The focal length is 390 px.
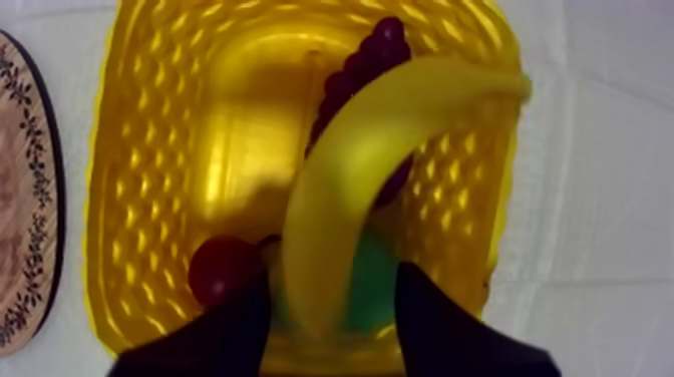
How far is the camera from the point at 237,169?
24.7 centimetres

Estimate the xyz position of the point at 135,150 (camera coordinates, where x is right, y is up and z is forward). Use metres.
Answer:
(-0.104, 0.019, 0.170)

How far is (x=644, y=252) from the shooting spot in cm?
29.0

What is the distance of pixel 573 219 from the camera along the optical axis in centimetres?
27.7

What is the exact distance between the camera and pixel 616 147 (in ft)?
0.914

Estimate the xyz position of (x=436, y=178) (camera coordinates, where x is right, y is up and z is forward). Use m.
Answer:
(0.051, 0.006, 0.220)

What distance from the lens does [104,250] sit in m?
0.151

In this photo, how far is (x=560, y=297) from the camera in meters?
0.281

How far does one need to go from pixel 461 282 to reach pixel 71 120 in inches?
11.18

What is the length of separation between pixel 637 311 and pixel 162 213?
1.361 feet

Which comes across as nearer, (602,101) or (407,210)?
(407,210)

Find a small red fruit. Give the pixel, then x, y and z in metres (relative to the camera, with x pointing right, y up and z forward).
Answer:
(223, 268), at (-0.070, -0.044, 0.210)

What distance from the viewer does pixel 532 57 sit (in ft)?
0.872

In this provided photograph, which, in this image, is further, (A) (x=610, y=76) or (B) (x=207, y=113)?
(A) (x=610, y=76)

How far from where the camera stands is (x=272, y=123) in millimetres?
249

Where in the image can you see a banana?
(341,201)

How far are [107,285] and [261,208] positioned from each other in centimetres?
11.7

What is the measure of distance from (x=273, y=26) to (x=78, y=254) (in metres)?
0.219

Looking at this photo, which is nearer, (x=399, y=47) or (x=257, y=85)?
(x=399, y=47)
